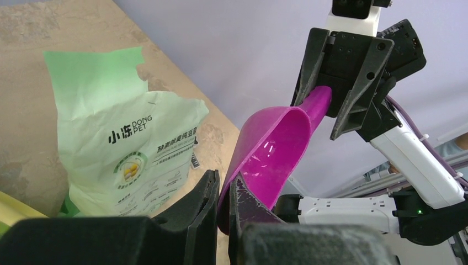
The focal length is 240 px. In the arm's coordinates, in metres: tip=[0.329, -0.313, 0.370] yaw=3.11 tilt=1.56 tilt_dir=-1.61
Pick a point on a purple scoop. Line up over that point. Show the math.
Purple scoop: at (260, 136)
Where the gripper would land: (225, 174)
Offset right in the image ≈ 0.003 m
Offset up in the image ≈ 0.013 m
Image right, in the arm's axes = (cos(yaw), sin(yaw)) = (cos(3.11), sin(3.11)) = (-1.000, 0.032)
Image up, in the arm's axes = (-sin(yaw), cos(yaw)) = (-0.032, -1.000)
Move = offset right * image right + offset up * image up = 0.003 * (-1.000, 0.032) + 0.013 * (-0.032, -1.000) = (-0.003, -0.013) m
Target = tip + move = (0.329, -0.313) + (-0.003, -0.013) = (0.326, -0.326) m
Distance to move = sqrt((-0.003)^2 + (-0.013)^2) = 0.013 m
Lined up before the move (within 0.02 m)? 0.013 < 0.02, so yes
